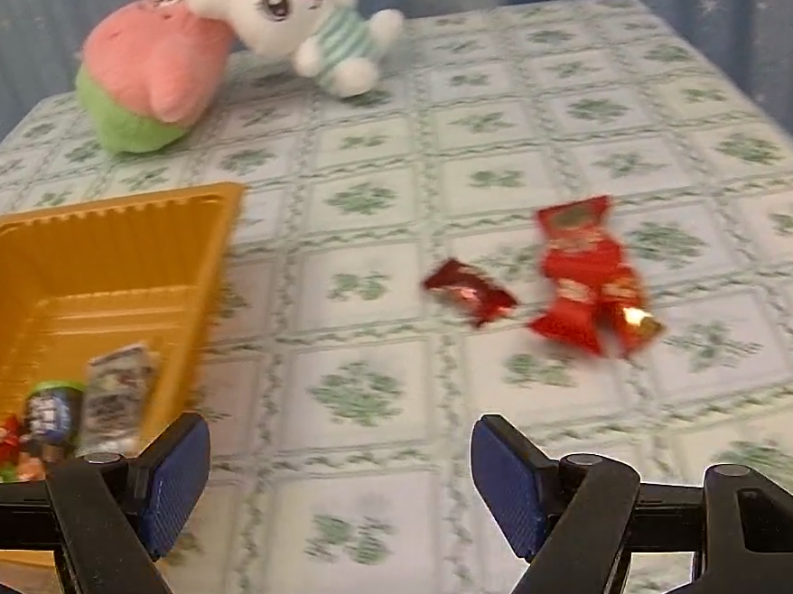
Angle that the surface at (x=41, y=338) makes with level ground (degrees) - 3°
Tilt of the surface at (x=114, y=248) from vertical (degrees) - 18°
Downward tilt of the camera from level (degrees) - 43°
